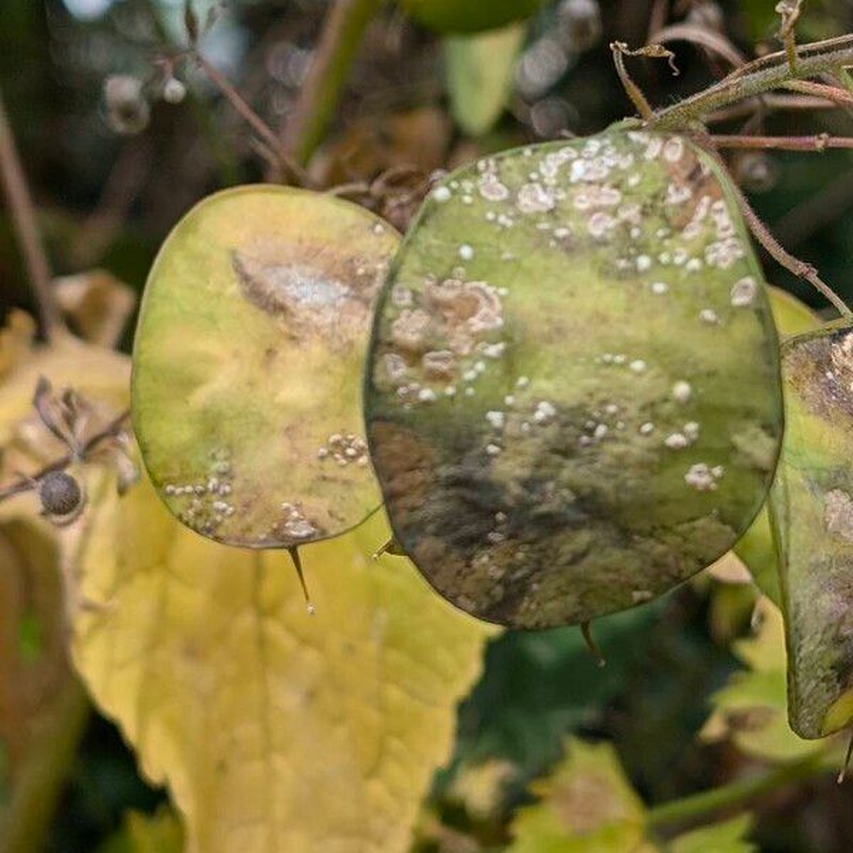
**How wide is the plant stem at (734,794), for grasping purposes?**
0.3 centimetres.

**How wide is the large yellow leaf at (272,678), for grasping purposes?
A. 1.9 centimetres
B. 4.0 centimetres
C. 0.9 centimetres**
B.

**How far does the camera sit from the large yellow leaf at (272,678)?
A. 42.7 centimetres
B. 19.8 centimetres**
B.

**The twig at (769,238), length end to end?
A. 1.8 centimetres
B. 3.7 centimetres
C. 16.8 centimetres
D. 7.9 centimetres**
A.

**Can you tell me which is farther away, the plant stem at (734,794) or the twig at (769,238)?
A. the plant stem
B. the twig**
A.

